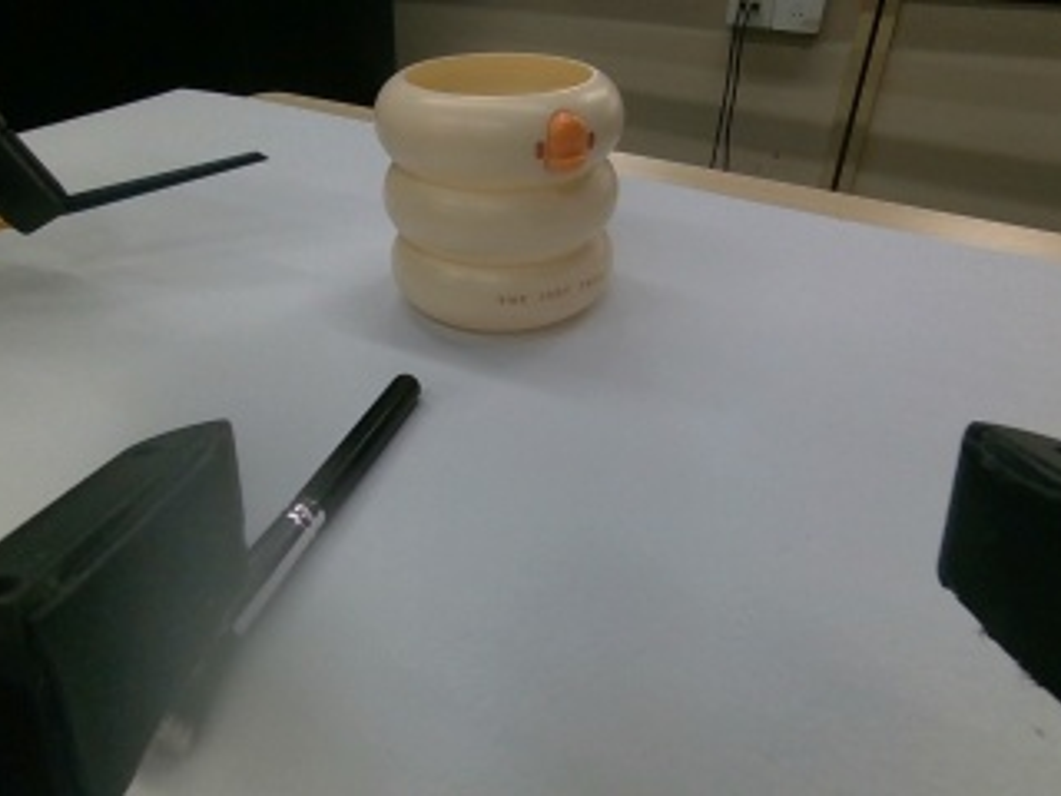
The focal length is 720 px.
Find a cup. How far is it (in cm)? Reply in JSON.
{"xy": [499, 124], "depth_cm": 25.9}
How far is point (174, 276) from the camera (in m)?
0.361
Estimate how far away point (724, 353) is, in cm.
30.5
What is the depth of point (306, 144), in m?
0.529
